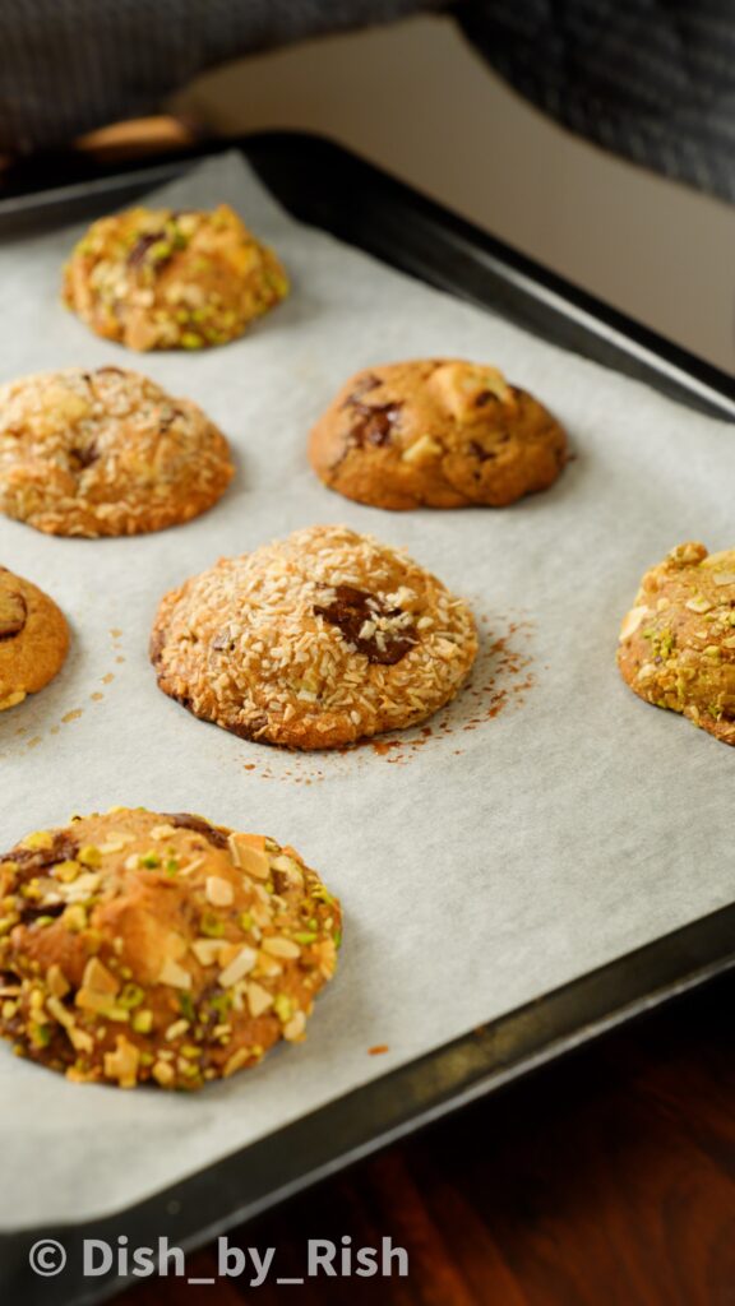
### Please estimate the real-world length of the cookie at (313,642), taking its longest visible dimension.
3.3 inches

